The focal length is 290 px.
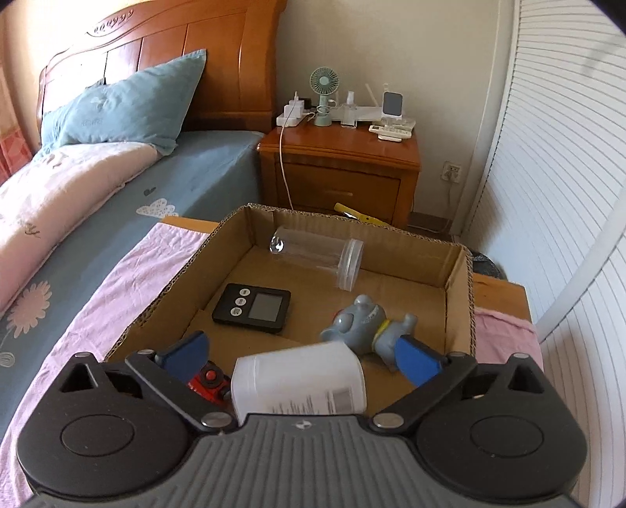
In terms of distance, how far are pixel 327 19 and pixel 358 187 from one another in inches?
26.53

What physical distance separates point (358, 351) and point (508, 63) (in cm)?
114.2

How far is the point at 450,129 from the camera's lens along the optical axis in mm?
949

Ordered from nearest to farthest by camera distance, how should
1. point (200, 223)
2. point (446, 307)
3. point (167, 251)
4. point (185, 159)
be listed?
point (446, 307) < point (167, 251) < point (200, 223) < point (185, 159)

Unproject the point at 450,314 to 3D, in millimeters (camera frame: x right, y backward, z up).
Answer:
(144, -259, -46)

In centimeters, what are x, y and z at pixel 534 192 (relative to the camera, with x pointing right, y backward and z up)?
(63.2, -59.8, 21.0)

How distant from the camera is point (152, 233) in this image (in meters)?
0.407

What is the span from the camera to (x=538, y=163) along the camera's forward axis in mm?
564

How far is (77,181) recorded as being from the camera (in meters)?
0.549

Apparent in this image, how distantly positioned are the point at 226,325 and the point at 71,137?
3.814 feet

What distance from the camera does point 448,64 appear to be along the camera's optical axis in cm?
77.4

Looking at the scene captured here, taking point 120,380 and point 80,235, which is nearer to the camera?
point 120,380

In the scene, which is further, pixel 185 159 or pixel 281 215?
pixel 185 159

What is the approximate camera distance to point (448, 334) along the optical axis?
0.248 meters

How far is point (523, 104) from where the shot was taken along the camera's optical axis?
618 mm

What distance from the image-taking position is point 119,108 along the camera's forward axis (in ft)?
2.456

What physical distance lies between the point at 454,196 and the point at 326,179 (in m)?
0.682

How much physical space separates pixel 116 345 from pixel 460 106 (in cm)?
121.4

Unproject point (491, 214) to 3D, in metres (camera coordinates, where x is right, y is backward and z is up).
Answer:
(0.689, -0.901, 0.198)

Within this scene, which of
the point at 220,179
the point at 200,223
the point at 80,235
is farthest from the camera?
the point at 220,179

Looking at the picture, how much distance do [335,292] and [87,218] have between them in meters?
0.678

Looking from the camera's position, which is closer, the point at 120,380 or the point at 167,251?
the point at 120,380

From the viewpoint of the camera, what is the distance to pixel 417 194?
1186mm
